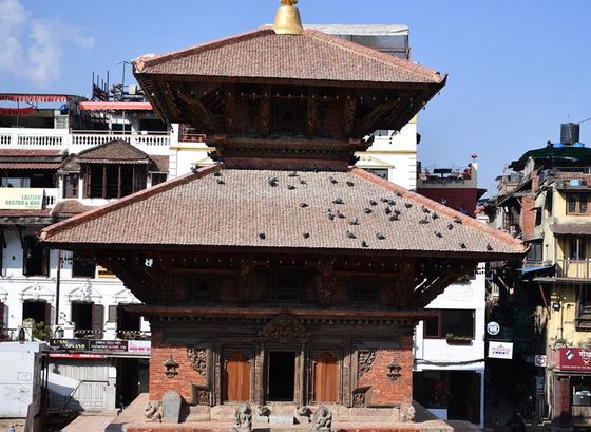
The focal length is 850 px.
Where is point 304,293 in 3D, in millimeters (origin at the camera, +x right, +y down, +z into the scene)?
(229, 1969, 21707)

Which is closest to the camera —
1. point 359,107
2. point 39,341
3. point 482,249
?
point 482,249

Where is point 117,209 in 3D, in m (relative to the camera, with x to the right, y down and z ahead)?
(-4.37, -0.16, 20.84)

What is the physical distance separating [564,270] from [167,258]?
27475 millimetres

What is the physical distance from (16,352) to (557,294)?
85.2ft

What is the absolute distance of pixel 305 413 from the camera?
21176 millimetres

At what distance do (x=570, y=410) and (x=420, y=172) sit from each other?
15.5 m

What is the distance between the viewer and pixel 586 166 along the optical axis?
49.9 m

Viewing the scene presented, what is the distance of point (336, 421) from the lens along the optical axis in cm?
2118

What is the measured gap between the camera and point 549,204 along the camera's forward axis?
146ft

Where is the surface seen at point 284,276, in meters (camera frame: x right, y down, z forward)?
(-0.28, 1.54, 21.70)

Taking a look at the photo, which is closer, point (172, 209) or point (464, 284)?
point (172, 209)

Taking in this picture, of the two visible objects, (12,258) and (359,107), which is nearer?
(359,107)

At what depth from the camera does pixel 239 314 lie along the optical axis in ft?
69.9

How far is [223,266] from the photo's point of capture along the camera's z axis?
69.7 ft

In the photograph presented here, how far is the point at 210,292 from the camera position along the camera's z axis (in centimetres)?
2152

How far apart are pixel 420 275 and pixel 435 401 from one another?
20830 mm

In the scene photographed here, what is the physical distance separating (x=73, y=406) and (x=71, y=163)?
12.2m

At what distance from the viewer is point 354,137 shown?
23.3 meters

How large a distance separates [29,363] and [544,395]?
2524 centimetres

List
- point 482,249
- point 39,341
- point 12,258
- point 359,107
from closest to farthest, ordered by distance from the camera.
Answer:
point 482,249 < point 359,107 < point 39,341 < point 12,258

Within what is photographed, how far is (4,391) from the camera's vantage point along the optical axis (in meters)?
33.6

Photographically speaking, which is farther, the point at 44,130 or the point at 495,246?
the point at 44,130
